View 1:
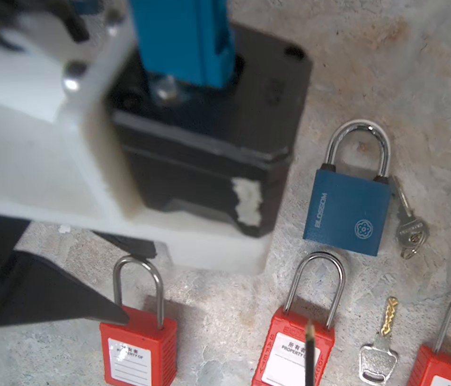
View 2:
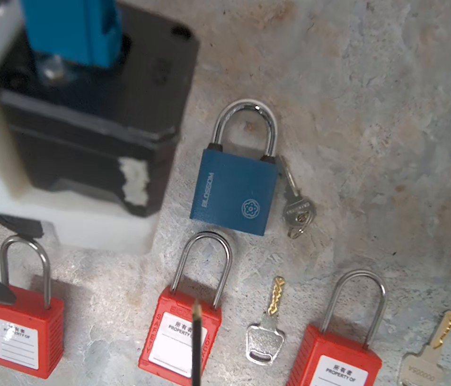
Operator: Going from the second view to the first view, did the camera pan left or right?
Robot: Left
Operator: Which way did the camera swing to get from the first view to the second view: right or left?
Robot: Right
